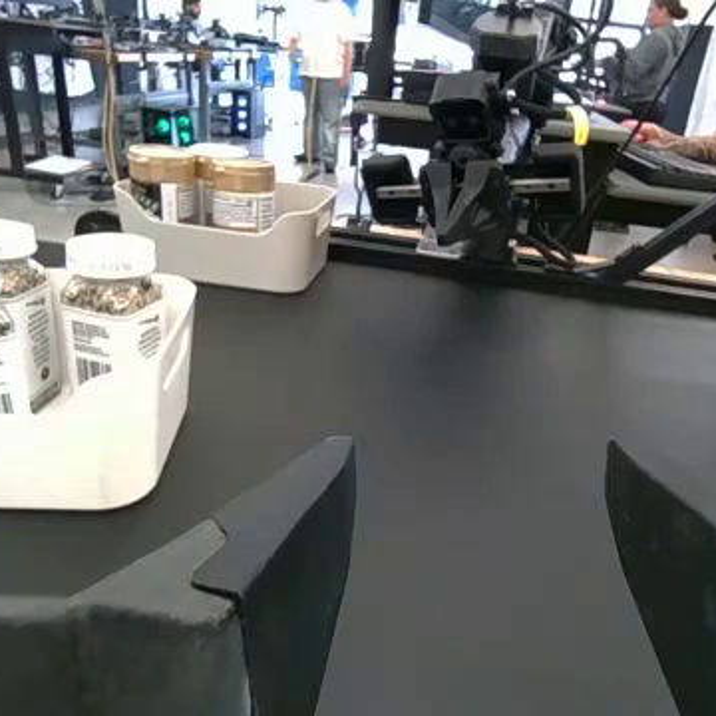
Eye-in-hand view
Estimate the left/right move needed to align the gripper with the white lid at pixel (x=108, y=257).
0.175 metres left

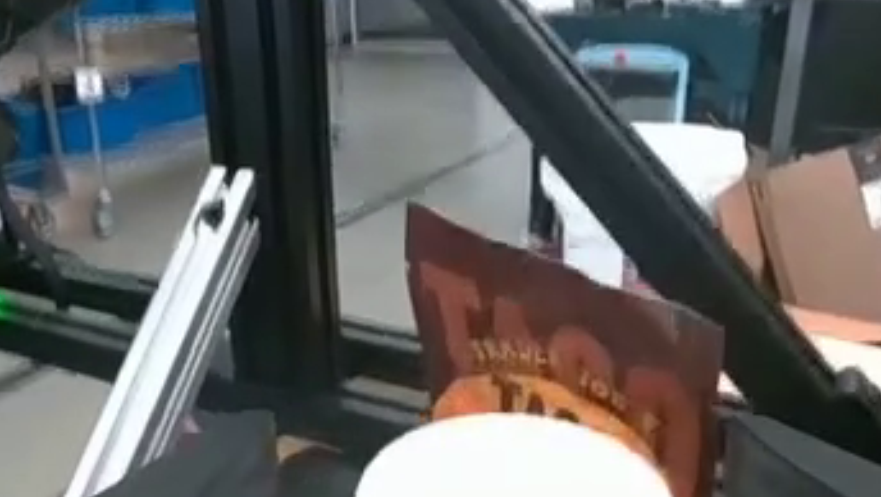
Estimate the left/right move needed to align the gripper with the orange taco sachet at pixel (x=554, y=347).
0.015 metres right

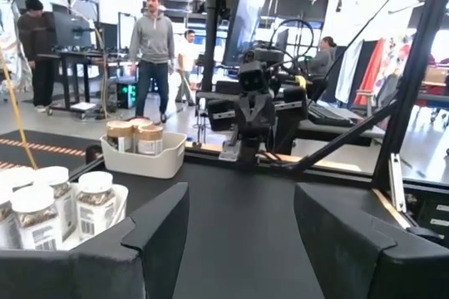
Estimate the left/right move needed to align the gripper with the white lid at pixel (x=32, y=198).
0.232 metres left

